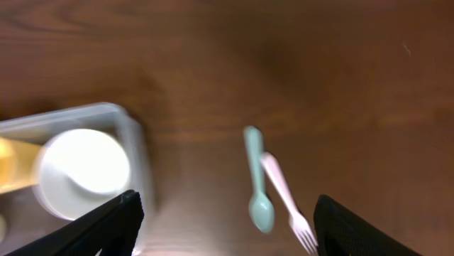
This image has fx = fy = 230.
* **wrist frame vert delta from the tool axis to the white plastic fork:** 224 millimeters down
* **the yellow cup L-R distance from jaws:** 266 millimeters to the left
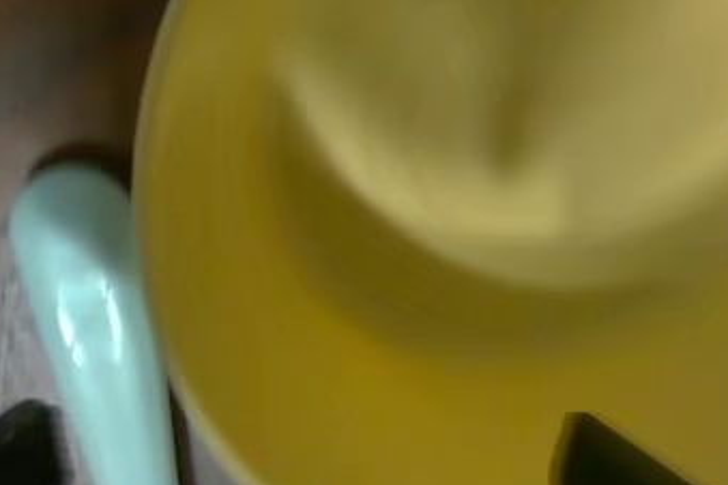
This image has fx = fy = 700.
* **wrist frame vert delta from the tool axis to the mint green spoon:** 21 millimeters up
* **the mint green spoon L-R distance from jaws:** 39 millimeters to the left
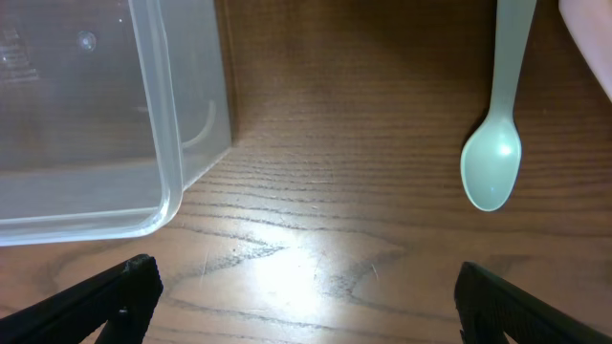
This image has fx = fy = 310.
* **wrist frame vert delta from the tool axis to the mint green spoon:** 7 millimeters up
* **the mint green spoon L-R distance from jaws:** 110 millimeters to the right
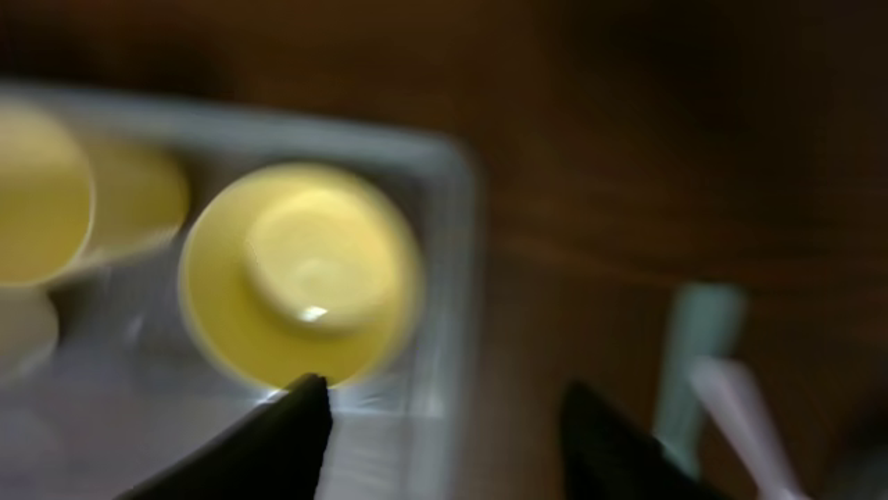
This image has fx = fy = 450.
* **wrist frame vert delta from the tool axis to the yellow cup at pixel (93, 189):** 17 millimeters up
* **the yellow cup at pixel (93, 189) L-R distance from jaws:** 143 millimeters to the left
